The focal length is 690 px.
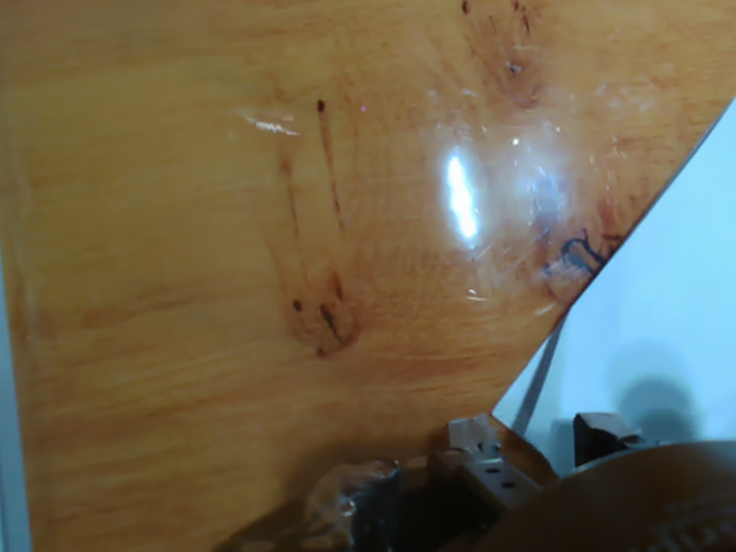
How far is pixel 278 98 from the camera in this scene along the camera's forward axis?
266 millimetres

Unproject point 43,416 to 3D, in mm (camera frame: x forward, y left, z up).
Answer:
(266, 119, -52)

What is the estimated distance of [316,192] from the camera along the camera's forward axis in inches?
10.35

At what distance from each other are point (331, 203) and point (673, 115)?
0.432ft

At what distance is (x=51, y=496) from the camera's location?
0.263 m

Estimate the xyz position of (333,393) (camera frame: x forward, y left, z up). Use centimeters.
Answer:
(25.8, 1.3, -4.3)

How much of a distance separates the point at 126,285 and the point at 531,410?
0.514ft

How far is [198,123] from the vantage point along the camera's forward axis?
0.878ft

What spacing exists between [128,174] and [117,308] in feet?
0.166

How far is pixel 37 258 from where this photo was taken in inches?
10.60

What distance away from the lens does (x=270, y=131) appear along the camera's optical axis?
265mm

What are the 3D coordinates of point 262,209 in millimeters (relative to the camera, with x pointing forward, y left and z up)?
(264, 39, 25)

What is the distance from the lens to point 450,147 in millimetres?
260

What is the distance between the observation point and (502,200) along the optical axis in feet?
0.843

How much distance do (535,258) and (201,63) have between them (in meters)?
0.146

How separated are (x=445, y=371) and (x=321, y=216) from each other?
2.92 inches

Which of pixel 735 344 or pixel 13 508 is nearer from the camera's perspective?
pixel 735 344

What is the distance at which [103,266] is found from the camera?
0.877 feet

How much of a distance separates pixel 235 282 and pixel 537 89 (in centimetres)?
13.4

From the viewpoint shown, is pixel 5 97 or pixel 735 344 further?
pixel 5 97
